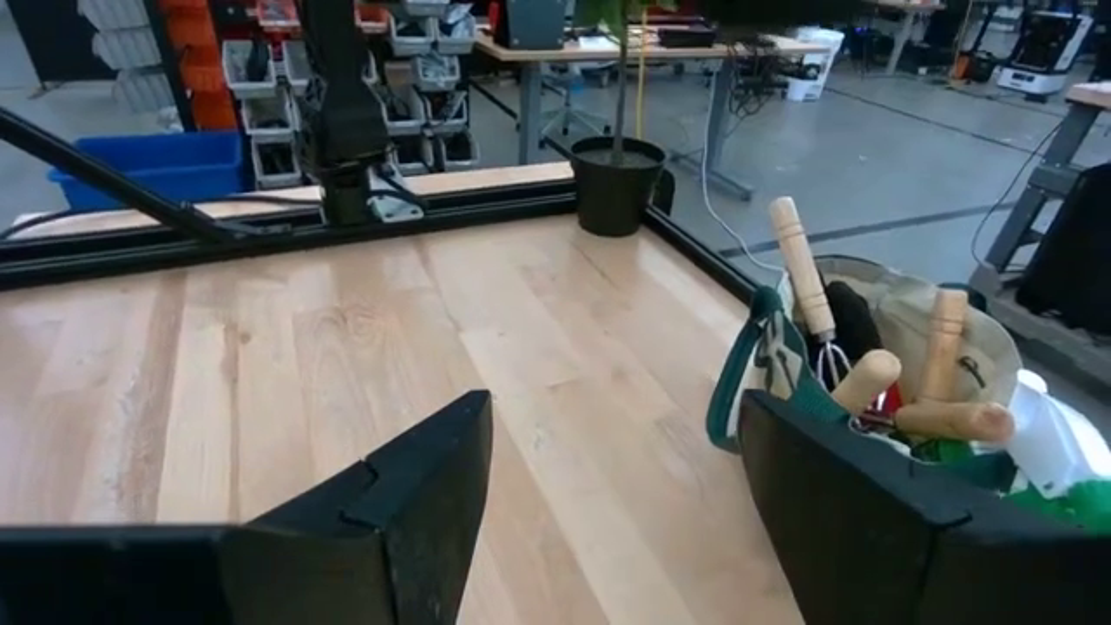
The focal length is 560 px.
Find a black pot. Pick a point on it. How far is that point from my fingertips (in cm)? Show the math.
Where the fingertips would meet: pixel (613, 411), depth ≈ 10.9 cm
Black pot: pixel (618, 183), depth ≈ 67.3 cm
Forward = object depth - fingertip depth = 67.3 - 10.9 = 56.4 cm
Right of the fingertips ≈ 6.1 cm
Down from the fingertips ≈ -17.7 cm
Distance = sqrt(forward^2 + right^2 + down^2) = sqrt(56.4^2 + 6.1^2 + (-17.7)^2) = 59.4 cm
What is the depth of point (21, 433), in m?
0.399
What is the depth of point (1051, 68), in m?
4.840
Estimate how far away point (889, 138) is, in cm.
436.8
